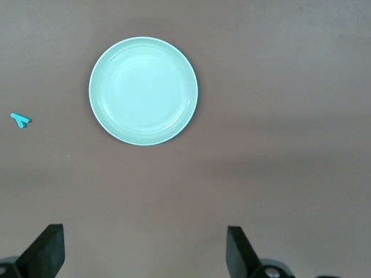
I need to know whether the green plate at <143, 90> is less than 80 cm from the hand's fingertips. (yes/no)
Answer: yes
